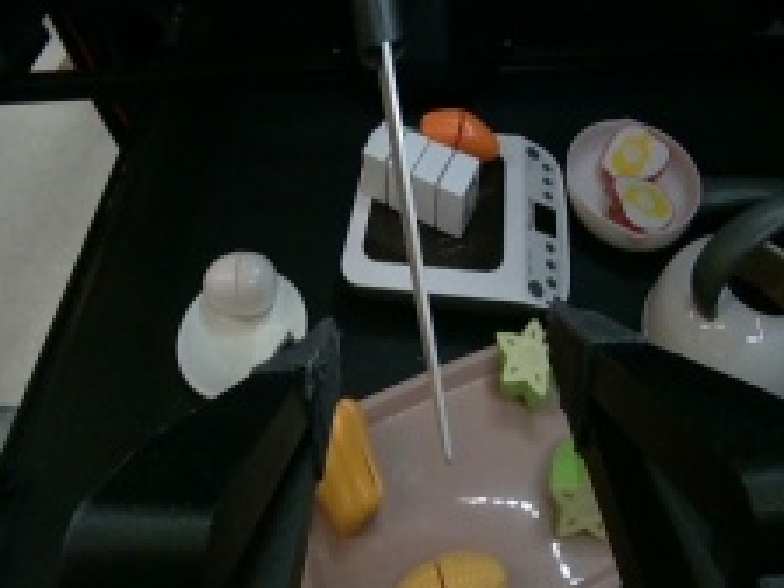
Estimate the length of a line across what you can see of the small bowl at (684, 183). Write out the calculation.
Real span ≈ 12.6 cm
Edge pixels: (568, 185), (698, 185)
Span in pixels = 698 - 568 = 130 px
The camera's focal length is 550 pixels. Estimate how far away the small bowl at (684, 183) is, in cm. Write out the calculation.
Depth = focal length * real span / span in pixels = 550 * 12.6 / 130 = 53.3 cm
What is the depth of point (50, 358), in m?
0.447
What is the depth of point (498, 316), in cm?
47.9
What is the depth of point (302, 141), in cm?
60.9
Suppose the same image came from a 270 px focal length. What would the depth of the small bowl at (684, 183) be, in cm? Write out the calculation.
Depth = focal length * real span / span in pixels = 270 * 12.6 / 130 = 26.2 cm
